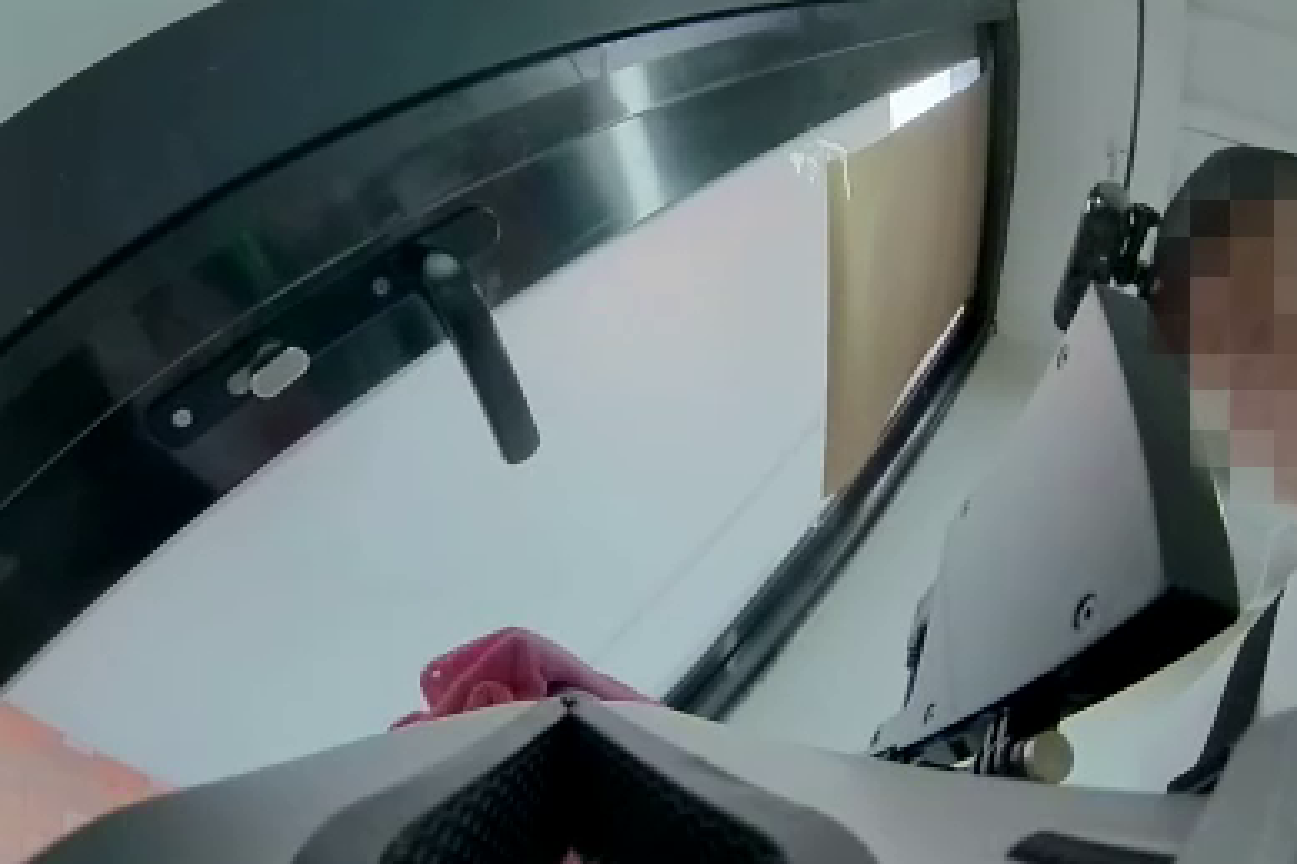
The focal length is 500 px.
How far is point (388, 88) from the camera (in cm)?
17.9
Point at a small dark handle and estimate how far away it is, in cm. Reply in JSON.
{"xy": [451, 288], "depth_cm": 21.0}
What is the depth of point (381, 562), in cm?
32.8
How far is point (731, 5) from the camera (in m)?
0.265
